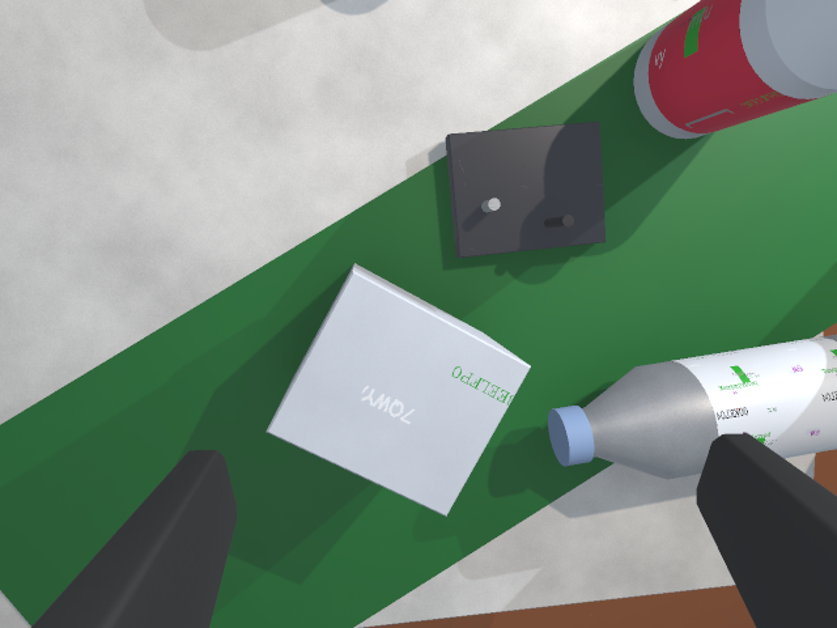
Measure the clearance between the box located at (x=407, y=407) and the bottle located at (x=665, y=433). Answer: 47 millimeters
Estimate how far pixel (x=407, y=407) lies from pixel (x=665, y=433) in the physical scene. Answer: 135 millimeters
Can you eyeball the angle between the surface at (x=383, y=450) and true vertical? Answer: 90 deg
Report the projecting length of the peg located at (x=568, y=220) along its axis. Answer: 26 millimeters
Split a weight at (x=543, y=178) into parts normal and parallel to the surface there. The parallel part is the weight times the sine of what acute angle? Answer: 0 deg
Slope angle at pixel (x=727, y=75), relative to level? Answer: 90 deg
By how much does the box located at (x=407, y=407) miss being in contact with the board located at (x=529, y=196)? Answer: 30 millimeters
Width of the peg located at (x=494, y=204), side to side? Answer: 6 millimeters
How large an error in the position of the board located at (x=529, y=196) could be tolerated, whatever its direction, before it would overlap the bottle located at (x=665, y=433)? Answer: 70 millimeters
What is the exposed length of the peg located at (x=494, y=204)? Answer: 15 millimeters
